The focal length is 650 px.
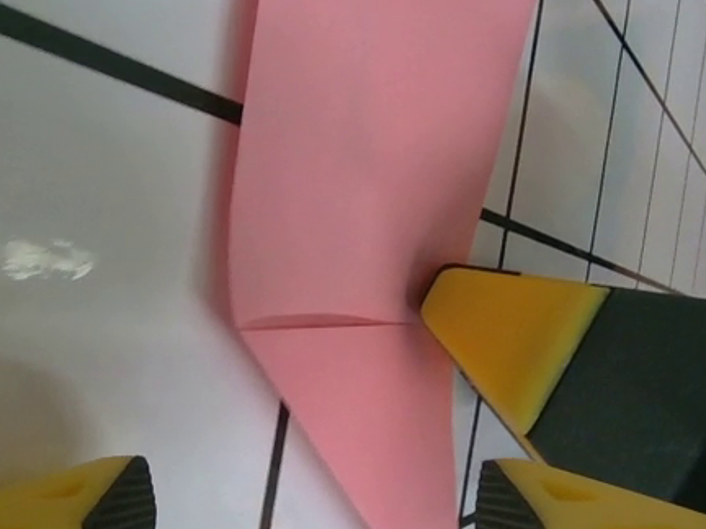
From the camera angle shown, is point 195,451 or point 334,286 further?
point 334,286

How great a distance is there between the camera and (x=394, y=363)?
165 millimetres

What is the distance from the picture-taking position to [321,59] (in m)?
0.129

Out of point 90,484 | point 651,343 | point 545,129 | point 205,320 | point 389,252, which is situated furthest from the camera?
point 545,129

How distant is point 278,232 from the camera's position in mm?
125

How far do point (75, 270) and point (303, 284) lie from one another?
0.051 m

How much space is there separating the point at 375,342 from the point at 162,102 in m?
0.081

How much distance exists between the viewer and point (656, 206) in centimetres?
39.6

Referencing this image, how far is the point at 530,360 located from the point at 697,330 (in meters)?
0.033

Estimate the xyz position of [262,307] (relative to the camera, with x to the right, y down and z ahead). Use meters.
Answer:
(-0.018, 0.008, 0.124)

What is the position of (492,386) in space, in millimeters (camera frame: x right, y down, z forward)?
(30, 26, 143)

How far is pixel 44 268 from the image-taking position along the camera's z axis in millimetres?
88

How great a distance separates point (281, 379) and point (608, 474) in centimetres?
6.7

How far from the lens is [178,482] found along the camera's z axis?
113mm

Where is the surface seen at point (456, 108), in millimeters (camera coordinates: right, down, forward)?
(27, -41, 171)

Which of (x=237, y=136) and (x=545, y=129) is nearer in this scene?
(x=237, y=136)

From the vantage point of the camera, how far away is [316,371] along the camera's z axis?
5.55 inches

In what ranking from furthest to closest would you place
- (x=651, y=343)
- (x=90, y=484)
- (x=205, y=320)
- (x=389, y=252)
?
(x=389, y=252), (x=651, y=343), (x=205, y=320), (x=90, y=484)

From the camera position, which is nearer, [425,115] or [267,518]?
[267,518]

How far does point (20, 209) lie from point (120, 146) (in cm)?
1.8

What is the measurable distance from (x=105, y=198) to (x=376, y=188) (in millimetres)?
70

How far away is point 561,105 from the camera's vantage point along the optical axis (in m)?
0.246

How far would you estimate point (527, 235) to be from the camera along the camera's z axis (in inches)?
9.18
